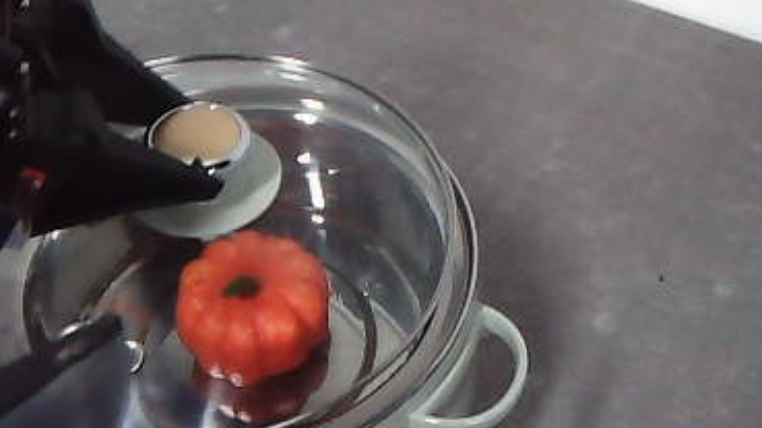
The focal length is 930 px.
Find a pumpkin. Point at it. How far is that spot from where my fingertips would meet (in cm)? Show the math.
Where the fingertips would meet: pixel (457, 340), depth ≈ 13.4 cm
Pumpkin: pixel (252, 302), depth ≈ 47.1 cm
Forward = object depth - fingertip depth = 47.1 - 13.4 = 33.7 cm
Right of the fingertips ≈ -10.4 cm
Down from the fingertips ≈ 4.6 cm
Distance = √(forward² + right² + down²) = √(33.7² + (-10.4)² + 4.6²) = 35.6 cm
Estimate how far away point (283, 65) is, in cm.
53.4
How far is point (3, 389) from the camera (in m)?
0.10
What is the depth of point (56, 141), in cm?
36.1
